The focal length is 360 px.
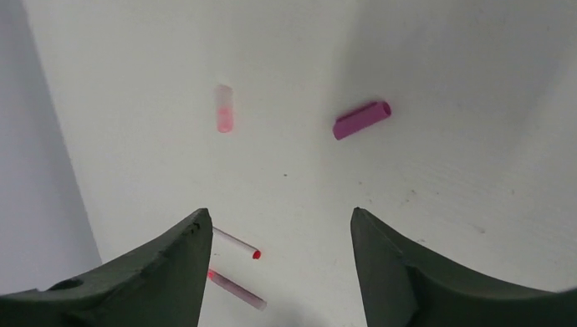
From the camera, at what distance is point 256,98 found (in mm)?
291

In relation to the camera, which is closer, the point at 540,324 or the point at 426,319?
the point at 540,324

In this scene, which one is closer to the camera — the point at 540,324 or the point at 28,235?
the point at 540,324

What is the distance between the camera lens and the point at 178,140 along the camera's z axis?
376mm

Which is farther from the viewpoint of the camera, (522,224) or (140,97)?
(140,97)

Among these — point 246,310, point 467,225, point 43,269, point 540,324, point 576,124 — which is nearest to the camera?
point 540,324

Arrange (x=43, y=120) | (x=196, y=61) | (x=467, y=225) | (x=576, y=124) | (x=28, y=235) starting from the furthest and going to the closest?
(x=28, y=235) → (x=43, y=120) → (x=196, y=61) → (x=467, y=225) → (x=576, y=124)

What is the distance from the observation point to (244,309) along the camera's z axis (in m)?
0.47

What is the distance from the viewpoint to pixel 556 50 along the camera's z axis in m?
0.17

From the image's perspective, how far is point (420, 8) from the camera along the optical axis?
198 mm

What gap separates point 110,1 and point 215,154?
0.17 metres

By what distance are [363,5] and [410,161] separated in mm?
103

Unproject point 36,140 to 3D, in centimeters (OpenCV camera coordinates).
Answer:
(-35.5, -3.3, 50.3)

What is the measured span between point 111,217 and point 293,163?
406 mm

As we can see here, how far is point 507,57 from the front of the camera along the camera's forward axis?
0.609ft

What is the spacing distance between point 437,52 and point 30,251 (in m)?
0.66

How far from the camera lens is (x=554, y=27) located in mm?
170

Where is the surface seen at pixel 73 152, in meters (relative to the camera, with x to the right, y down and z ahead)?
(-0.322, -0.016, 0.535)

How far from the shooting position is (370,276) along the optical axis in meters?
0.12

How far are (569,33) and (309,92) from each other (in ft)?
0.49

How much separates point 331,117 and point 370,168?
1.82 inches

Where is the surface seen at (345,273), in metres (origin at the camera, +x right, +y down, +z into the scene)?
(0.053, 0.101, 0.328)

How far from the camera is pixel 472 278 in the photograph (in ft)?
0.25
